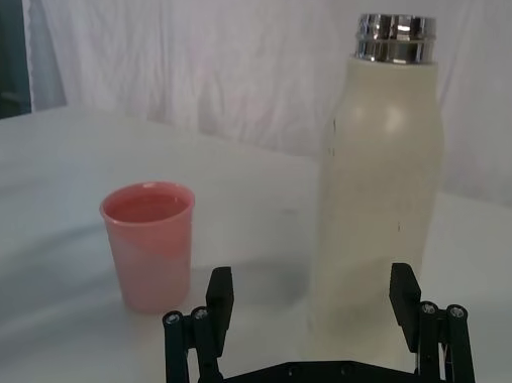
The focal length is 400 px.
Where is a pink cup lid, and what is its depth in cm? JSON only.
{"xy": [149, 243], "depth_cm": 27.4}
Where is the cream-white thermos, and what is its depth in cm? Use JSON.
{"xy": [378, 194], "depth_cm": 20.0}
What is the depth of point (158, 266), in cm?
28.6
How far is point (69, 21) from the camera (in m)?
0.886
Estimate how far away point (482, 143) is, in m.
0.555
